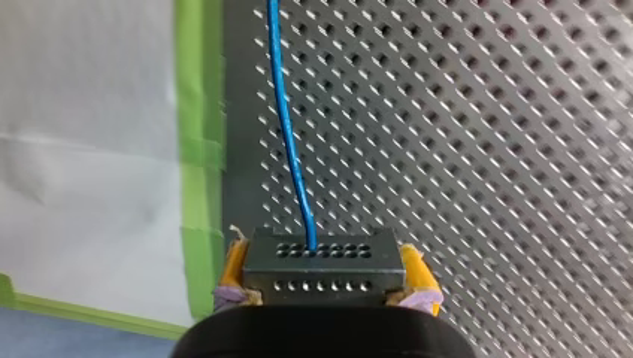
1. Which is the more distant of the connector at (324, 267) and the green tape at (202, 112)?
the green tape
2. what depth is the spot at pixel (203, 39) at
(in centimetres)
roughly 34.7 cm
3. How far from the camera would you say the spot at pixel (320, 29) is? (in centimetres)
roughly 32.2 cm
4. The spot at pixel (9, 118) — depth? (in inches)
roughly 18.1 in
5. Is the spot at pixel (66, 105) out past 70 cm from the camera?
no
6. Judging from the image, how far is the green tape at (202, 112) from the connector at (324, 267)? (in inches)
roughly 11.5 in
